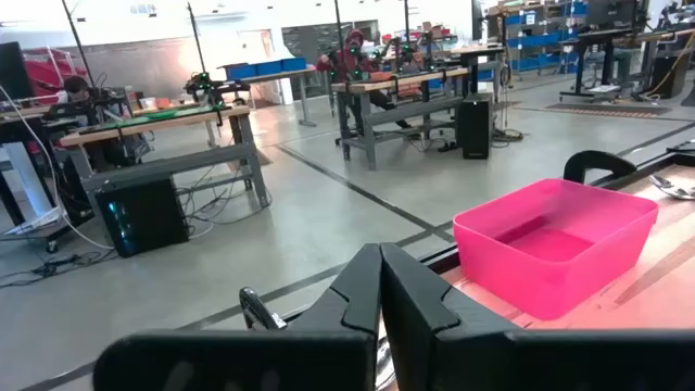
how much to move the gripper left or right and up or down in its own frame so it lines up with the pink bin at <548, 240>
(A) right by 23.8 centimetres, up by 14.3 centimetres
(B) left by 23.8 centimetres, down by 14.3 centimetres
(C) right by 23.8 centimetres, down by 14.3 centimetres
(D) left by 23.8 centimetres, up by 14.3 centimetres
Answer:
(C)
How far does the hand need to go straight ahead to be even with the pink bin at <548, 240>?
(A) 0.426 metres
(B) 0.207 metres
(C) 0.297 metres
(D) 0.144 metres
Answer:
(C)
